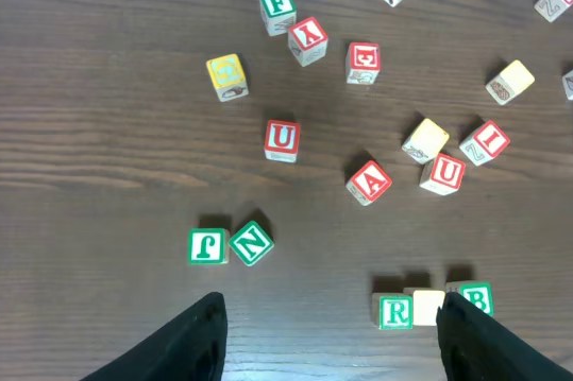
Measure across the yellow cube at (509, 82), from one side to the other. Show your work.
Physical size ≈ 3.1 cm
Opposite edges: (500, 72), (519, 94)
Size in pixels = √((519 − 500)² + (94 − 72)²) = 29 px
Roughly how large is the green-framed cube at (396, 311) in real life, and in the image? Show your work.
Physical size ≈ 3.6 cm
Opposite edges: (372, 311), (413, 311)
Size in pixels = 413 − 372 = 41 px
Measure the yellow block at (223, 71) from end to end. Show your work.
Physical size ≈ 3.1 cm
Opposite edges: (210, 76), (241, 66)
Size in pixels = √((241 − 210)² + (76 − 66)²) = 33 px
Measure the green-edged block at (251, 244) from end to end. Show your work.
Physical size ≈ 3.0 cm
Opposite edges: (239, 230), (262, 256)
Size in pixels = √((262 − 239)² + (256 − 230)²) = 35 px
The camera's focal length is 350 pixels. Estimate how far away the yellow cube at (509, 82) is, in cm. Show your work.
Distance = focal length × physical size / size in pixels = 350 × 3.1 / 29 = 37.4 cm
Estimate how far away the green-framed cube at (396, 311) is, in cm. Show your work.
Distance = focal length × physical size / size in pixels = 350 × 3.6 / 41 = 30.7 cm
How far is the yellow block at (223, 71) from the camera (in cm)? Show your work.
Distance = focal length × physical size / size in pixels = 350 × 3.1 / 33 = 32.9 cm
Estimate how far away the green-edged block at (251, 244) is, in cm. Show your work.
Distance = focal length × physical size / size in pixels = 350 × 3.0 / 35 = 30.0 cm
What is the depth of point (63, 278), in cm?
30.4
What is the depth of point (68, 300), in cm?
30.1
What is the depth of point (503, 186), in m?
0.372
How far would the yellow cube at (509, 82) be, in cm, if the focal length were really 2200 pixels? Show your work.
Distance = focal length × physical size / size in pixels = 2200 × 3.1 / 29 = 235.2 cm
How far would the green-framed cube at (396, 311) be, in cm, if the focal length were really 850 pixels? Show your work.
Distance = focal length × physical size / size in pixels = 850 × 3.6 / 41 = 74.6 cm
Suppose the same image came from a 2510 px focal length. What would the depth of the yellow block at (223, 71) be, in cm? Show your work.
Distance = focal length × physical size / size in pixels = 2510 × 3.1 / 33 = 235.8 cm
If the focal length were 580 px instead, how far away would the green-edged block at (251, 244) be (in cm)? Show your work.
Distance = focal length × physical size / size in pixels = 580 × 3.0 / 35 = 49.7 cm
